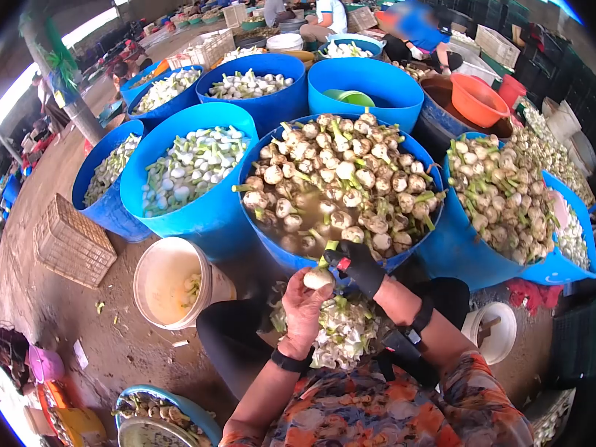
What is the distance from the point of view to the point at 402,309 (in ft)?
1.03

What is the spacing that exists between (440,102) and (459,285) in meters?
0.96

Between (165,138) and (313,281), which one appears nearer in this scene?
(313,281)

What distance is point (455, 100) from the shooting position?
0.80m

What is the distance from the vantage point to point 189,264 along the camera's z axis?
0.84 metres

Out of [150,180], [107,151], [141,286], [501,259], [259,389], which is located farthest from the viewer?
[107,151]

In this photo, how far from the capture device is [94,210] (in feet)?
2.14

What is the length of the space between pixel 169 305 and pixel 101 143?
3.377 ft

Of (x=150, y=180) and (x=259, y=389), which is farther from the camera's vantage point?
(x=150, y=180)

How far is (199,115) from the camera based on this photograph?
0.87 metres

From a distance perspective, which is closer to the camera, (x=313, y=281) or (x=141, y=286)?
(x=313, y=281)

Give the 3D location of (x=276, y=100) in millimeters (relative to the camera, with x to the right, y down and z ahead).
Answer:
(-85, -498, 821)

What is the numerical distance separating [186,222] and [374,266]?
0.53 m

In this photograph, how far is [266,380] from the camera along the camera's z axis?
300mm

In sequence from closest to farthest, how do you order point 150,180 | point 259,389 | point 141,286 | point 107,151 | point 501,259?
1. point 259,389
2. point 501,259
3. point 141,286
4. point 150,180
5. point 107,151

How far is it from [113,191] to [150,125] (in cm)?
38.1

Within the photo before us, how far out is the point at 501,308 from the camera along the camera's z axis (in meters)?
0.55

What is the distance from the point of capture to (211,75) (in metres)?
1.03

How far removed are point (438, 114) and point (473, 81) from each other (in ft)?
1.37

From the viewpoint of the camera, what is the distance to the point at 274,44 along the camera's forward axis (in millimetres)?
1369

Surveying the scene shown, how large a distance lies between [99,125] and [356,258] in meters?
1.85

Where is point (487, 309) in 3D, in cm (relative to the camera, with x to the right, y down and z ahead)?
(68.2, 30.4, 56.4)

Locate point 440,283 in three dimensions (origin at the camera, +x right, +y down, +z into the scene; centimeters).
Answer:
(35.3, 14.6, 46.9)
